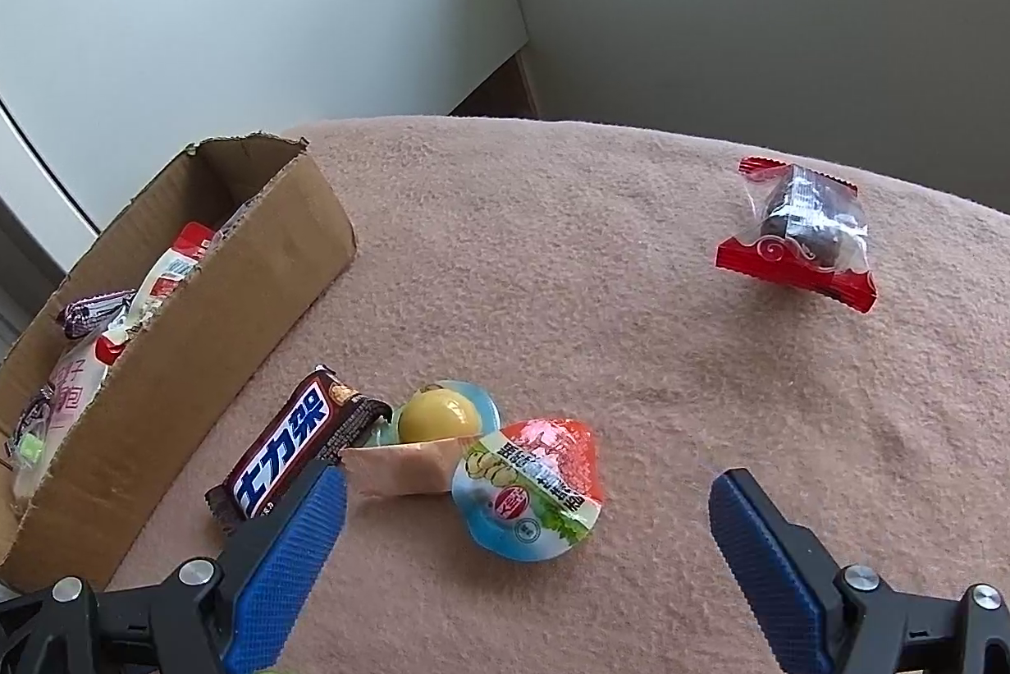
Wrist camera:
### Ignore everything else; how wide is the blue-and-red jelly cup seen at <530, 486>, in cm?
approximately 4.2 cm

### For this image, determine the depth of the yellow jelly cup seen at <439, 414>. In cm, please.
approximately 15.5 cm

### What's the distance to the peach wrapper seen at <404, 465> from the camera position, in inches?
approximately 5.8 in

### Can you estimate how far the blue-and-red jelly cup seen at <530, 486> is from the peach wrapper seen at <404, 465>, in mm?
approximately 41 mm

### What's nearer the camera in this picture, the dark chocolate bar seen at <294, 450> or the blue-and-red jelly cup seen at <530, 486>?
the blue-and-red jelly cup

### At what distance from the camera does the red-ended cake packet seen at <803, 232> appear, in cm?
approximately 14.0 cm

